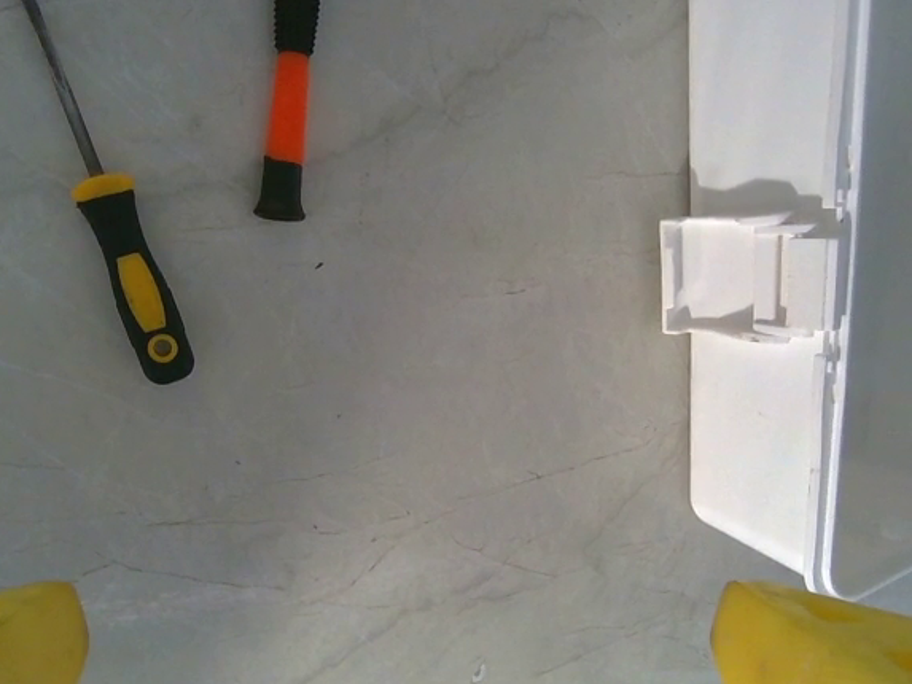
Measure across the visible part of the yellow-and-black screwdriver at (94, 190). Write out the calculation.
Actual span ~ 1.6 cm
Edges: (73, 199), (129, 177)
Span in pixels = sqrt((129 - 73)**2 + (199 - 177)**2) = 60 px
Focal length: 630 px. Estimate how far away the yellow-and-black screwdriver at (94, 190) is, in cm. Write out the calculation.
Depth = focal length * actual span / span in pixels = 630 * 1.6 / 60 = 16.8 cm
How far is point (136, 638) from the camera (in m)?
0.212
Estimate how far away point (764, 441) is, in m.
0.249
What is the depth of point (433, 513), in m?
0.249
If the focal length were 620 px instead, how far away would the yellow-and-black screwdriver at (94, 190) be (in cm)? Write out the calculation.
Depth = focal length * actual span / span in pixels = 620 * 1.6 / 60 = 16.5 cm
